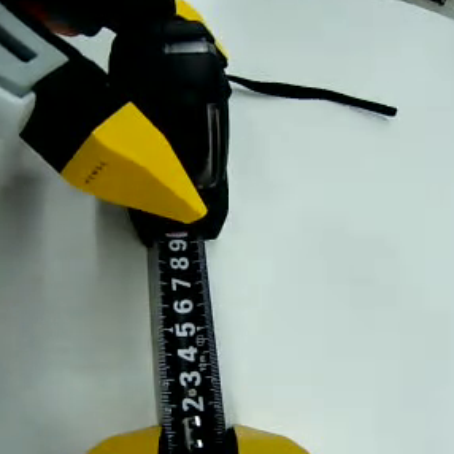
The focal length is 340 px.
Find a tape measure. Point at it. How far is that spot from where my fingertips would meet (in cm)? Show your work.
Where the fingertips would meet: pixel (211, 422), depth ≈ 12.5 cm
Tape measure: pixel (194, 426), depth ≈ 11.0 cm
Ahead = object depth - fingertip depth = 11.0 - 12.5 = -1.5 cm
Right of the fingertips ≈ -0.6 cm
Down from the fingertips ≈ -0.6 cm
Distance = √(ahead² + right² + down²) = √((-1.5)² + (-0.6)² + (-0.6)²) = 1.7 cm
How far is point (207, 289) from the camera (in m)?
0.140
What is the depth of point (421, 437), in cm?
11.7
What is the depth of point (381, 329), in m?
0.140
